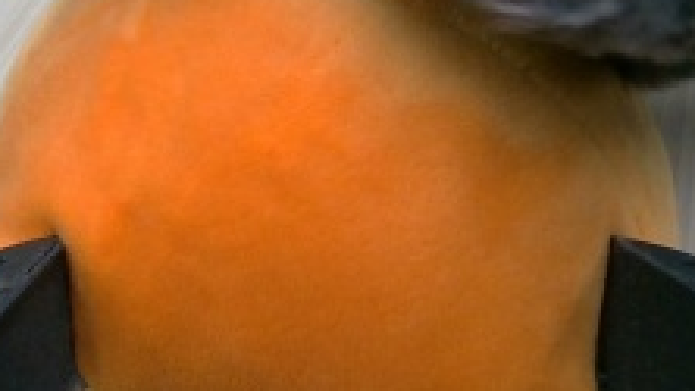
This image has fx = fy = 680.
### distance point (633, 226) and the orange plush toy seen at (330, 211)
4.7 cm

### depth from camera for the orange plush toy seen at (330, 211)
7.9 cm

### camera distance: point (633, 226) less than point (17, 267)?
no

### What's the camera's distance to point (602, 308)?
9.4 cm

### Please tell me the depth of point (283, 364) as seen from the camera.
8.0 cm

